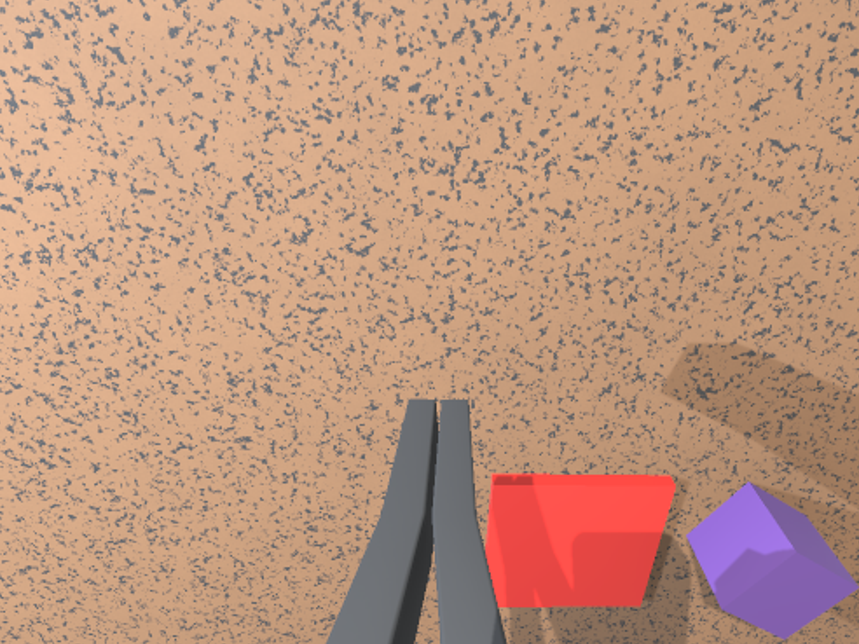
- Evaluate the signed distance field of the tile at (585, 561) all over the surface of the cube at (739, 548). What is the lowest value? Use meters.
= 0.013
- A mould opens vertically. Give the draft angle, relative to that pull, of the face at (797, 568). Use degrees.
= 90
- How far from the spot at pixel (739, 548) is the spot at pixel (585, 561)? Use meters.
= 0.056
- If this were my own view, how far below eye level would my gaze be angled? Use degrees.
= 64
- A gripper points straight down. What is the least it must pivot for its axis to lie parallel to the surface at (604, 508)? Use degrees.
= 90
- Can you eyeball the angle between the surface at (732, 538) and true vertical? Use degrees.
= 0
